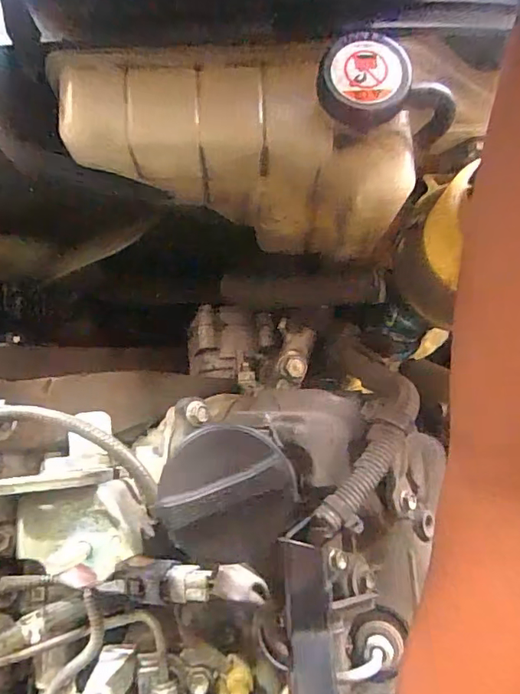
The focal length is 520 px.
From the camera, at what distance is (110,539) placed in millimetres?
225

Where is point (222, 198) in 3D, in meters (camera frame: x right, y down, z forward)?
(-0.026, -0.104, 0.365)

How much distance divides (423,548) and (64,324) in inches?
15.71

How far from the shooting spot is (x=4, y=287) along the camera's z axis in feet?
1.716

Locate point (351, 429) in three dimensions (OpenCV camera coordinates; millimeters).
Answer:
(58, 51, 326)

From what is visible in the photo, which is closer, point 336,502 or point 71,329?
point 336,502

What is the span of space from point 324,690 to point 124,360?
371mm

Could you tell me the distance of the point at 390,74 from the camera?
0.897 feet

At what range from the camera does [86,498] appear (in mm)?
230

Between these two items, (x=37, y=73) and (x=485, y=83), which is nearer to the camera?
(x=37, y=73)

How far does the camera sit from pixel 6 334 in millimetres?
547

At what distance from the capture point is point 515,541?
154 millimetres

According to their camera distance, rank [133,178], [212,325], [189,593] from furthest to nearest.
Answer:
[212,325] > [133,178] > [189,593]

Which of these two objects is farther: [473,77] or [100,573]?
[473,77]

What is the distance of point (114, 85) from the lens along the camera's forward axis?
29.7 centimetres

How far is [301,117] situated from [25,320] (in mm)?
370

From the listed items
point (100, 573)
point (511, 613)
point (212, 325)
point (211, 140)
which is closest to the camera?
point (511, 613)

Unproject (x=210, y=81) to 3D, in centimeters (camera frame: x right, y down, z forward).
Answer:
(-2.8, -15.3, 30.1)

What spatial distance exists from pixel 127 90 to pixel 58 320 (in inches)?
11.77

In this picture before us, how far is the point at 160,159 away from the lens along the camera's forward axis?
31.6 cm

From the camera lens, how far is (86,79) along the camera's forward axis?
11.56 inches

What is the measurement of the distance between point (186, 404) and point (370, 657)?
0.643 ft

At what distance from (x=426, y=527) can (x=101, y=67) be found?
1.174ft
